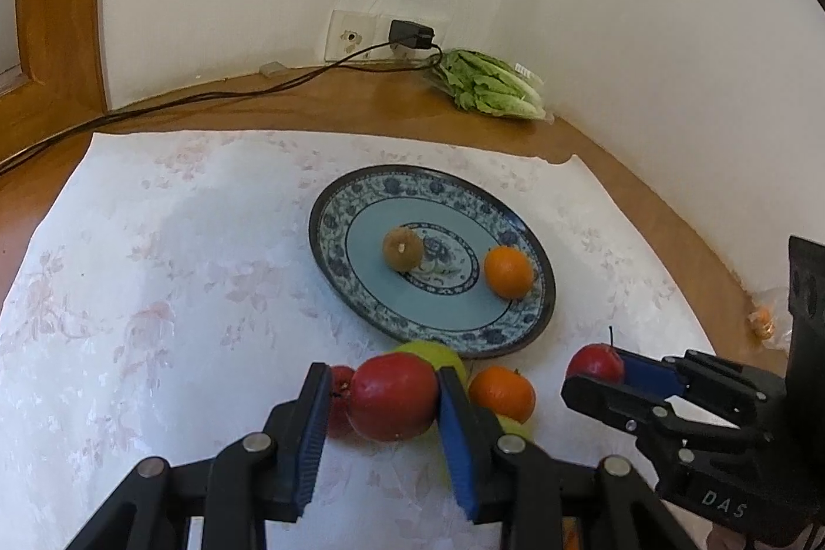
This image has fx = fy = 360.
Prompt: Reading the picture as a north-up map, is the red apple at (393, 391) further south than the brown kiwi? Format: JSON
Response: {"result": "yes"}

Prompt: Suppose a radar at the camera lens pinged once. Would the echo off the brown kiwi arrive before the echo off the red apple? Format: JSON
Response: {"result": "no"}

